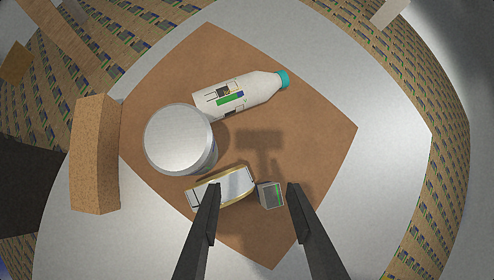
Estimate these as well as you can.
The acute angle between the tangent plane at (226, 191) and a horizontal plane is 11°.
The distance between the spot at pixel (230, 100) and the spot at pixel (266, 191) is 12.6 centimeters.
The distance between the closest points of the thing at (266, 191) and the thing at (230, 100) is 10.6 centimeters.
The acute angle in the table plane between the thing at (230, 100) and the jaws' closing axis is 25°.
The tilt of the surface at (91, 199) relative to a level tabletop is 0°.
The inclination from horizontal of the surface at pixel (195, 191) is 33°.
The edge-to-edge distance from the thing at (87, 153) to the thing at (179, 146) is 11.0 centimeters.
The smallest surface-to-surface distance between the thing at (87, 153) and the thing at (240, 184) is 13.2 centimeters.
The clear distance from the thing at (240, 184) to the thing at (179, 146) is 0.8 centimeters.
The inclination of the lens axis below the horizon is 77°.
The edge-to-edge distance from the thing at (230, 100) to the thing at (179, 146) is 0.7 centimeters.
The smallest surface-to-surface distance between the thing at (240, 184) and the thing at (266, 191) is 0.5 centimeters.
